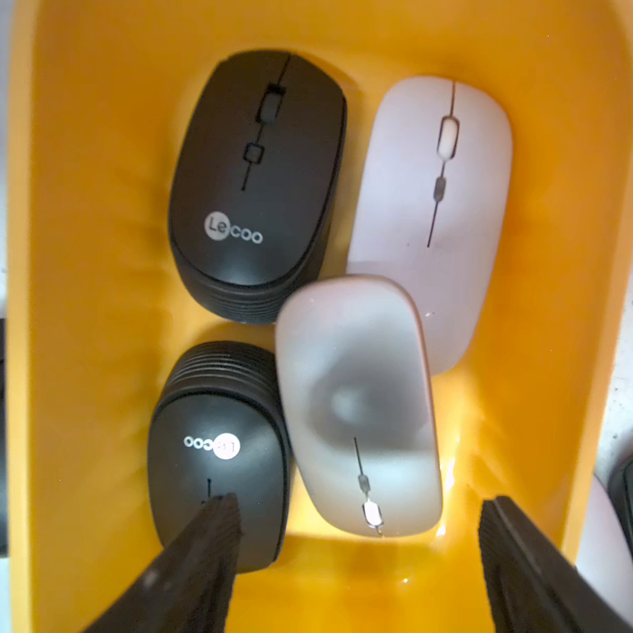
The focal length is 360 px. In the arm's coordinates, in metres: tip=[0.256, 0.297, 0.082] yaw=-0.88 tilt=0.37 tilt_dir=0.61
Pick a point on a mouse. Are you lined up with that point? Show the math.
Mouse: pixel (359, 410)
Where the gripper would land: (368, 449)
Gap right in the image ≈ -0.003 m
Gap up in the image ≈ 0.013 m
Image right, in the arm's axes = (cos(yaw), sin(yaw)) = (cos(-0.88), sin(-0.88)) = (0.637, -0.771)
Image up, in the arm's axes = (-sin(yaw), cos(yaw)) = (0.771, 0.637)
Move = gap right × image right + gap up × image up = -0.003 × (0.637, -0.771) + 0.013 × (0.771, 0.637) = (0.008, 0.011) m
Target = tip + move = (0.256, 0.297) + (0.008, 0.011) = (0.264, 0.308) m
Length of the move = √(0.008² + 0.011²) = 0.014 m
Lined up (within 0.02 m)? 0.014 < 0.02, so yes
